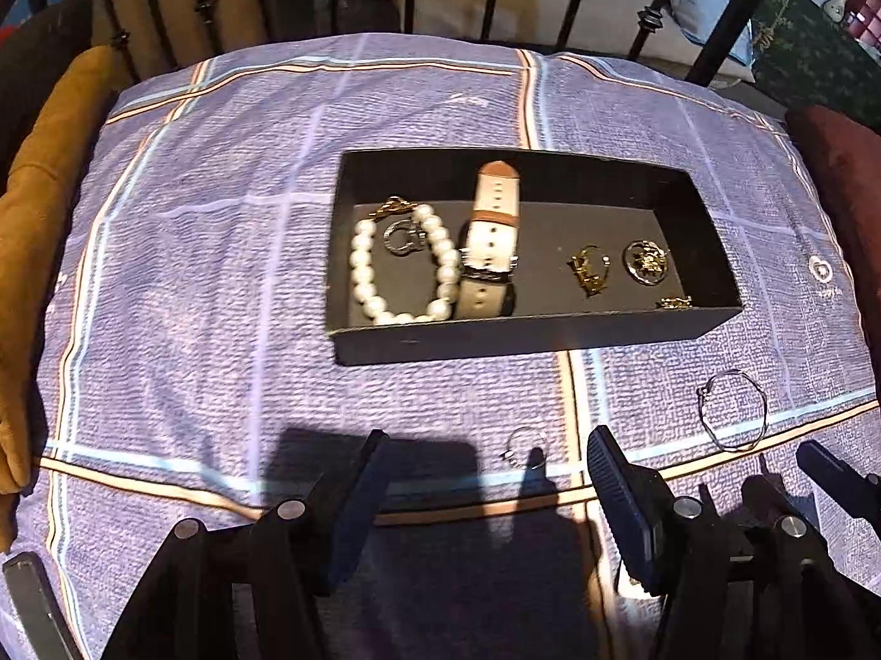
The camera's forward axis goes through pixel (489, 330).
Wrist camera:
Estimate where the tan-strapped watch is relative to the camera in 3D, returning x, y, z in inches with axes x forward, y left, z up. -> (5.5, 0.0, 1.1)
